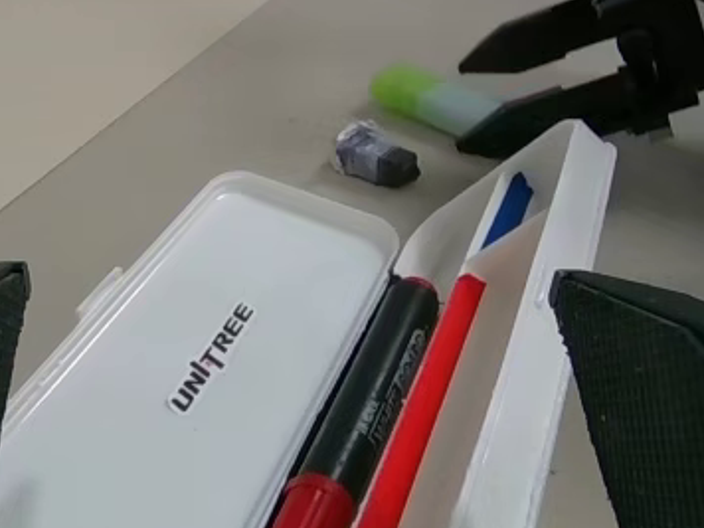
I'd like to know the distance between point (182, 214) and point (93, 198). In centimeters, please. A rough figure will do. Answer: About 6 cm.
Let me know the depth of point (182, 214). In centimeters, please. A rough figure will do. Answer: About 34 cm.
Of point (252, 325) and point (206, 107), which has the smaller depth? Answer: Point (252, 325).
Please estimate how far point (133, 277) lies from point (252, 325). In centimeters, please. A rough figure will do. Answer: About 6 cm.
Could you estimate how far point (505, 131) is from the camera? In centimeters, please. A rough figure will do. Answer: About 36 cm.
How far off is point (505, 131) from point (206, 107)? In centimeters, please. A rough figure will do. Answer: About 18 cm.
